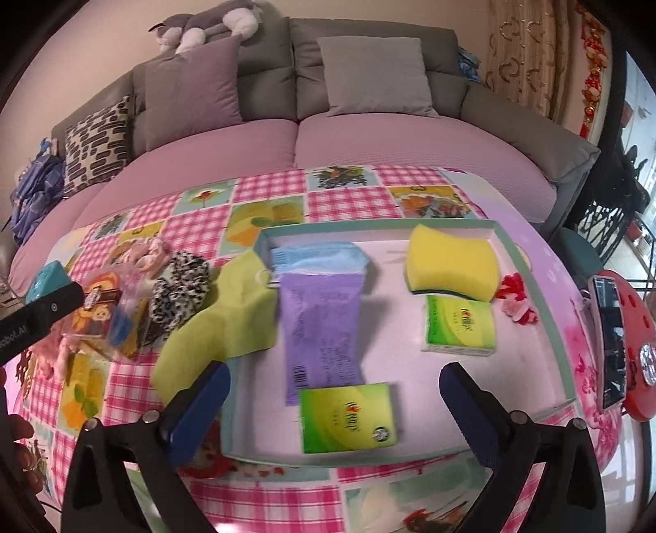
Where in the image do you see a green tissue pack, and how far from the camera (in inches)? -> (x=349, y=416), 6.0 in
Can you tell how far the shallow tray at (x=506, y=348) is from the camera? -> About 7.6 in
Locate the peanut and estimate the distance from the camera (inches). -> I can't find the peanut in this picture.
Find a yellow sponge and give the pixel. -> (x=451, y=260)
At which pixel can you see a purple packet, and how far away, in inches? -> (x=322, y=328), 7.2 in
